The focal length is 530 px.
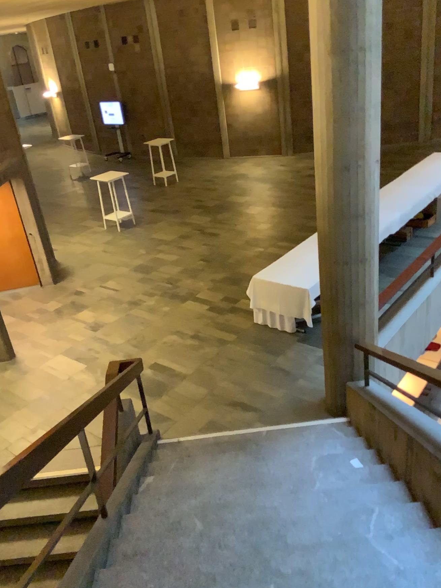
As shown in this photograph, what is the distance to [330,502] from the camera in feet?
11.3

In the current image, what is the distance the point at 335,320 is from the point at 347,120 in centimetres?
178

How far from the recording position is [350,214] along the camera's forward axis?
4469mm

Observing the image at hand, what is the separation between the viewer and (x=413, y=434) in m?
3.33

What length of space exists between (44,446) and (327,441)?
287cm

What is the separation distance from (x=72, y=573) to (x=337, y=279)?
310 centimetres

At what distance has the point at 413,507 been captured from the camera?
10.7ft

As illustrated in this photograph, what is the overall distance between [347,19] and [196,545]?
3690mm

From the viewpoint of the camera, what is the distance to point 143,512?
367cm

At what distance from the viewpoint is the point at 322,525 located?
10.3 ft

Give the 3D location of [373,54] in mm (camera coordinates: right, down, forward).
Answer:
(1144, -1791, 3951)

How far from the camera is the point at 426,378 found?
316 cm

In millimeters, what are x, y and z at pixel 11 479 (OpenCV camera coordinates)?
(-819, 728, 2117)

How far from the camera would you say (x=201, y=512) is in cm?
355

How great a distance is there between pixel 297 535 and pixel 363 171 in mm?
2786

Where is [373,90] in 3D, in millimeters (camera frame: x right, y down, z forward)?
(1174, -1567, 4062)

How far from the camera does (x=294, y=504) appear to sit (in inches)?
136

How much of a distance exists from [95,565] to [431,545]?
6.04 ft
